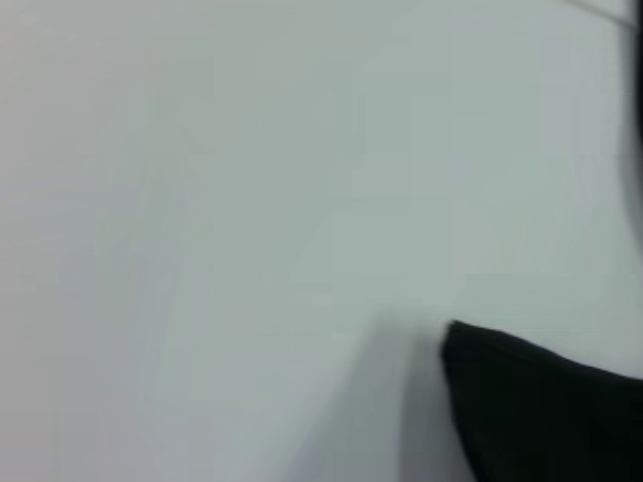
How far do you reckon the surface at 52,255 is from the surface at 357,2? Straight line: 5.1 inches.
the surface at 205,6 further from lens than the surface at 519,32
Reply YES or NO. NO
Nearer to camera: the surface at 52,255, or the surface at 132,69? the surface at 52,255
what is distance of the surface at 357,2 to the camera Close to 12.6 inches.
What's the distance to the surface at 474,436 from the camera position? I'd say 9.7 inches.
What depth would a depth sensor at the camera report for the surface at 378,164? 11.3 inches or so.
